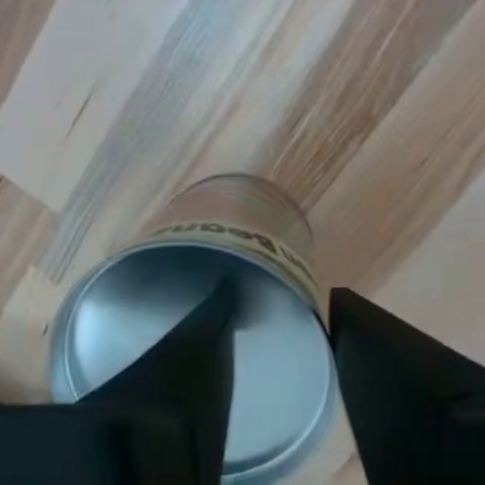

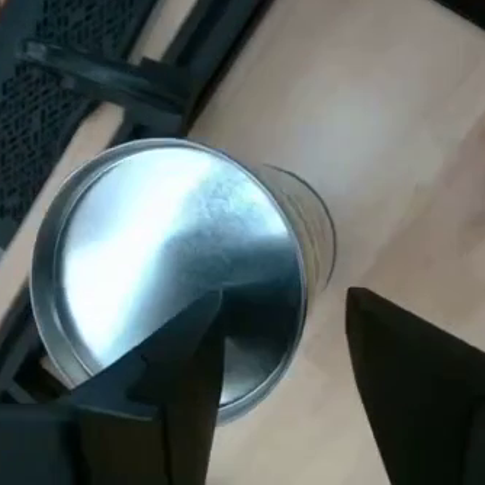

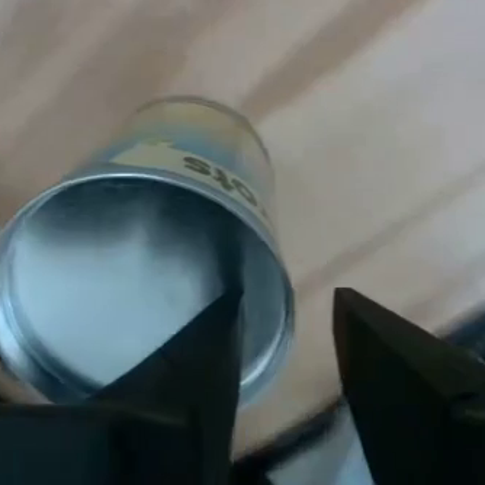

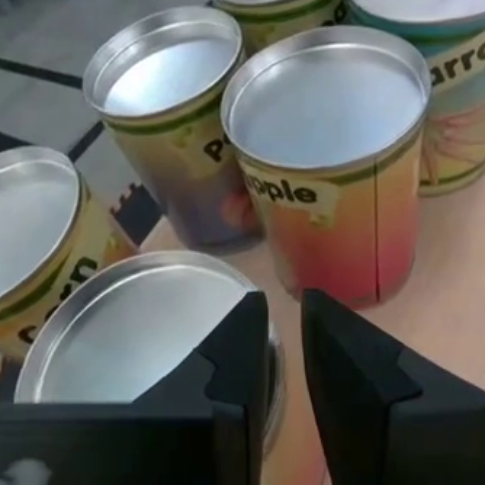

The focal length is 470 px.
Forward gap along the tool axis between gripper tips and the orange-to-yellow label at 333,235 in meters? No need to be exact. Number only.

0.05

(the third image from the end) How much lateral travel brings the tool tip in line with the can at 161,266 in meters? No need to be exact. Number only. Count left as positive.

0.03

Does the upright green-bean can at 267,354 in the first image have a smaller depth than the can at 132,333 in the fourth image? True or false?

true

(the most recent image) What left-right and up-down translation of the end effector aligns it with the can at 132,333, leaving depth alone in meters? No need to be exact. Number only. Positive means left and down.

(0.04, 0.02)

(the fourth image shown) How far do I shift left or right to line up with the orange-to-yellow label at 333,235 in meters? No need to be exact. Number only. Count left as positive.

-0.02

